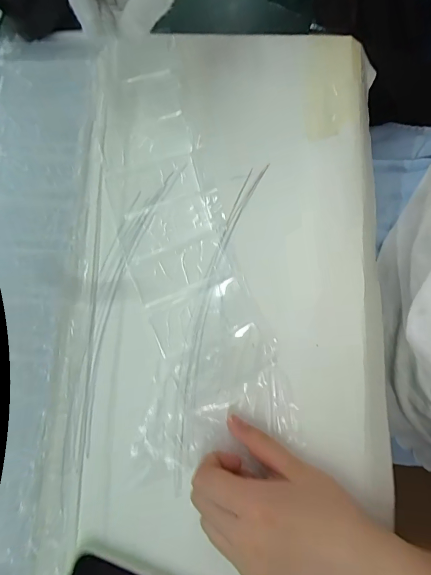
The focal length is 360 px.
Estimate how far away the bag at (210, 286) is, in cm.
30.6
